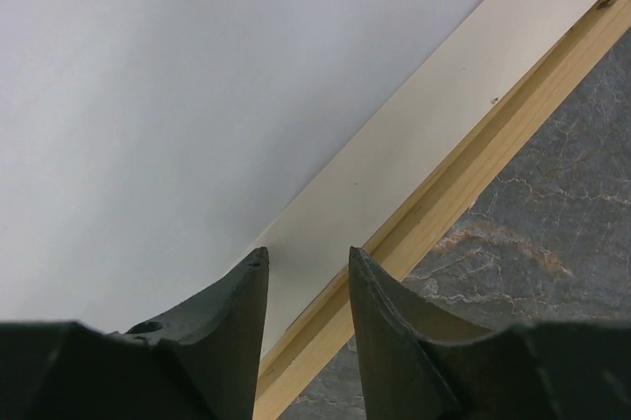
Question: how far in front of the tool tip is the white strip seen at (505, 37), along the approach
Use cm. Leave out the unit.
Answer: 8.2

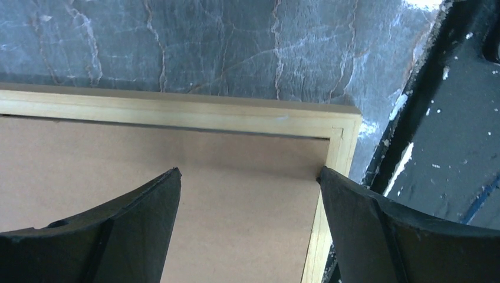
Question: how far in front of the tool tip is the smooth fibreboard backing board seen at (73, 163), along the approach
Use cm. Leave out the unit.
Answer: 1.5

